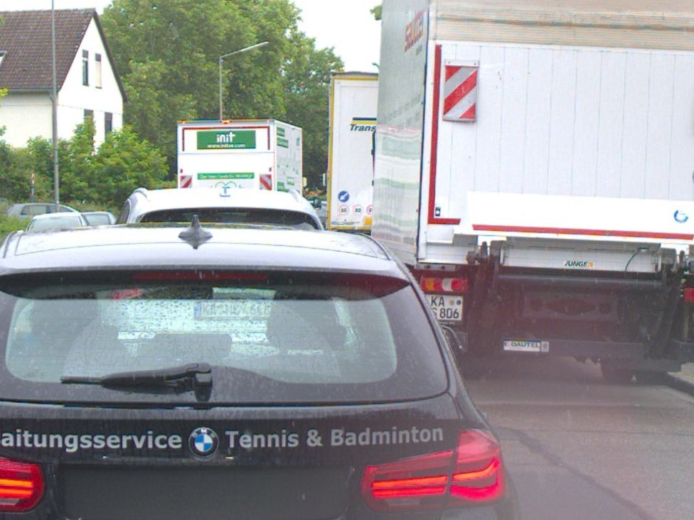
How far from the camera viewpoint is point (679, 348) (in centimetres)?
1972

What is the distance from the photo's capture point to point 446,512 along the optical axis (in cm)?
589

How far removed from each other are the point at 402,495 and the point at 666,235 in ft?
43.8

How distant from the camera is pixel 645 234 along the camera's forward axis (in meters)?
19.1

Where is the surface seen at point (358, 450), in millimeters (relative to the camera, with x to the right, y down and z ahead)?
(26, 452, 5831)

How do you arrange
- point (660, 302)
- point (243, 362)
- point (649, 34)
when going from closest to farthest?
1. point (243, 362)
2. point (649, 34)
3. point (660, 302)

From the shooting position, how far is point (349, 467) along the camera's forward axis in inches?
230

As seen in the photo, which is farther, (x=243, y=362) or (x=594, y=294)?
(x=594, y=294)

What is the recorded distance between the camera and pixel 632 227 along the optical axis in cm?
1908

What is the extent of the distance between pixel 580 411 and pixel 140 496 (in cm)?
1346

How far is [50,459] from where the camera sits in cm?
579

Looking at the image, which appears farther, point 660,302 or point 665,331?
point 660,302

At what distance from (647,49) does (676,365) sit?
11.6 ft

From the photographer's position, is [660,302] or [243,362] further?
[660,302]

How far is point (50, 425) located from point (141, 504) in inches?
11.3

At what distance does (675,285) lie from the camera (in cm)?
2152

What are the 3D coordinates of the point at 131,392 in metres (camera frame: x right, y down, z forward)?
(-0.58, 0.36, 6.59)

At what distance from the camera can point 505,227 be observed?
1901 centimetres

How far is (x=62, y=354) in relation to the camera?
639cm

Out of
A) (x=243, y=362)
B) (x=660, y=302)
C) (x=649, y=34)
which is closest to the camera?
(x=243, y=362)

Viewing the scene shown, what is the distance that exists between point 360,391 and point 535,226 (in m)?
12.6

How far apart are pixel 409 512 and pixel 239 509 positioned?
0.41 m

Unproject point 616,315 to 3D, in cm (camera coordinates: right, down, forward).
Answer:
(213, 44, 1952)
